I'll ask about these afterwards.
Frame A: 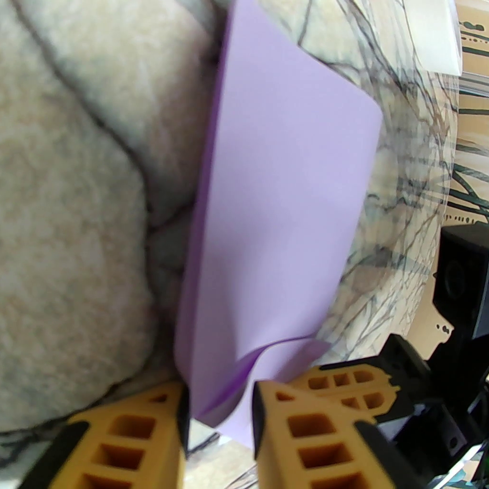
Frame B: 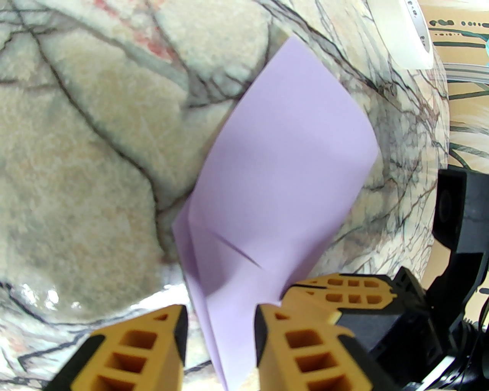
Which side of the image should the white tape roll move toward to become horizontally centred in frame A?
Left.

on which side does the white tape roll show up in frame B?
Right.

